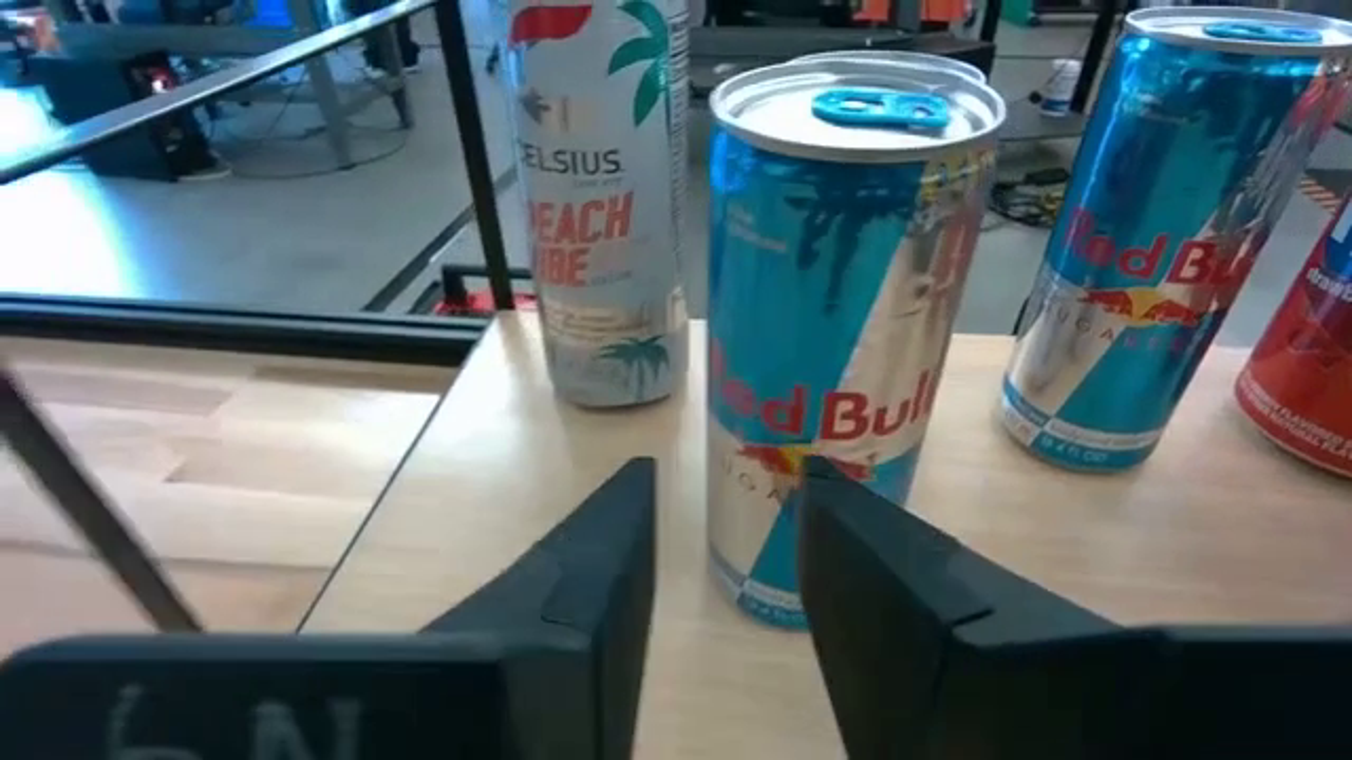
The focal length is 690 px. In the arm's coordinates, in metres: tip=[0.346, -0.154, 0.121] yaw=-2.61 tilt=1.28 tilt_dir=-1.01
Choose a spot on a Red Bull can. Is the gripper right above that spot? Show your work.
Red Bull can: at (843, 340)
Going straight down, the gripper lands at: (741, 746)
Error right in the picture ≈ 0.022 m
Error up in the picture ≈ 0.031 m
Picture right, in the arm's axes = (cos(yaw), sin(yaw)) = (cos(-2.61), sin(-2.61)) = (-0.862, -0.507)
Picture up, in the arm's axes = (-sin(yaw), cos(yaw)) = (0.507, -0.862)
Move = error right · picture right + error up · picture up = 0.022 · (-0.862, -0.507) + 0.031 · (0.507, -0.862) = (-0.003, -0.038) m
Goal = tip + move = (0.346, -0.154) + (-0.003, -0.038) = (0.343, -0.192) m
Length of the move = √((-0.003)² + (-0.038)²) = 0.038 m
Lined up (within 0.02 m)? 0.038 ≥ 0.02, so no
